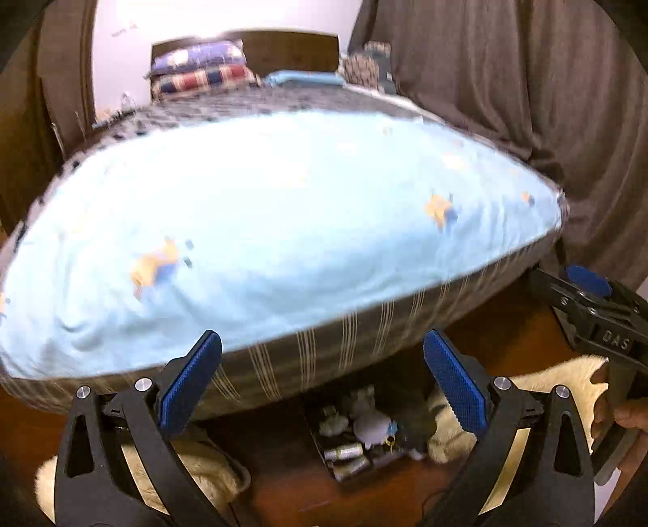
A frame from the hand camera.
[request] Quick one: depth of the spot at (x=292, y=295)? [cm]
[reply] 18.6 cm
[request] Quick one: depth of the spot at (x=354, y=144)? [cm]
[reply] 39.8 cm
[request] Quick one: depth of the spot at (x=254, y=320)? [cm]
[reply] 17.5 cm
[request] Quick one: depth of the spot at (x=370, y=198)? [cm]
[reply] 25.8 cm
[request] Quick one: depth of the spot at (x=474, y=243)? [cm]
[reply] 26.1 cm
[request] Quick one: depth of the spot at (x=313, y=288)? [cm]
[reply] 19.3 cm
